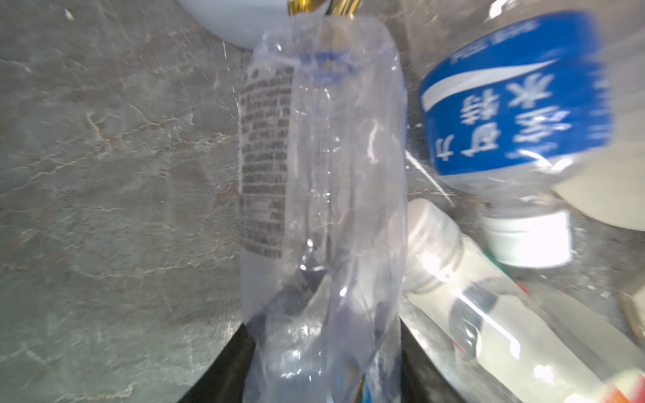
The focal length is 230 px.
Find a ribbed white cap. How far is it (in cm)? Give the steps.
Position in the image: (529, 242)
Edges: (525, 217), (529, 267)
Apparent size = √((529 − 525)² + (267 − 217)²) = 50 px
True size ≈ 2.1 cm
Depth = focal length × true size / apparent size = 230 × 2.1 / 50 = 9.7 cm
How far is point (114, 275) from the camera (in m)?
0.12
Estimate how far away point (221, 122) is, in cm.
12.3
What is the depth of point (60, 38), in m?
0.12
